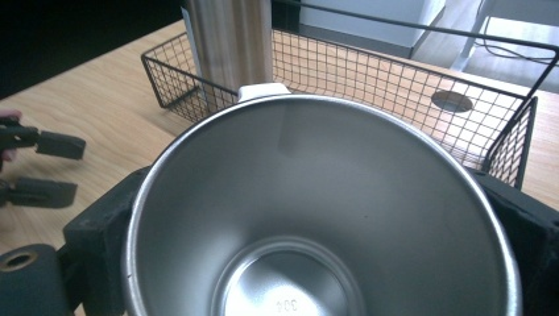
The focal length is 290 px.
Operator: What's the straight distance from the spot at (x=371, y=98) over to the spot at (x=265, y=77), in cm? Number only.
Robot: 15.3
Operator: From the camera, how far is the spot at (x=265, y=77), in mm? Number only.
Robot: 326
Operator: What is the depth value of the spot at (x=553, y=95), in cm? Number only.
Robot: 37.5
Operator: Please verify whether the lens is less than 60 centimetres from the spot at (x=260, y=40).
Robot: Yes
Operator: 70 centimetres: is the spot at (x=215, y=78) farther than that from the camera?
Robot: No
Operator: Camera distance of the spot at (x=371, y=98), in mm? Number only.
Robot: 388
